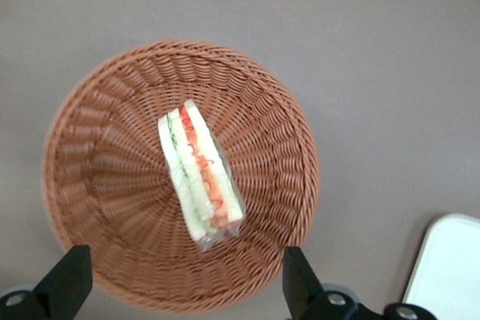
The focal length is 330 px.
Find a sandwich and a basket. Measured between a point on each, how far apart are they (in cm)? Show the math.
Sandwich: at (199, 177), depth ≈ 29.2 cm
Basket: at (111, 185), depth ≈ 38.5 cm
Offset across the image ≈ 11.0 cm
Depth offset = 38.5 - 29.2 = 9.3 cm
Distance = sqrt(offset across the image^2 + depth offset^2) = sqrt(11.0^2 + 9.3^2) = 14.4 cm
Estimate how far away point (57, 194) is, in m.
0.35
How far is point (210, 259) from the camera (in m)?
0.39
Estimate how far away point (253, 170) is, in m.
0.38
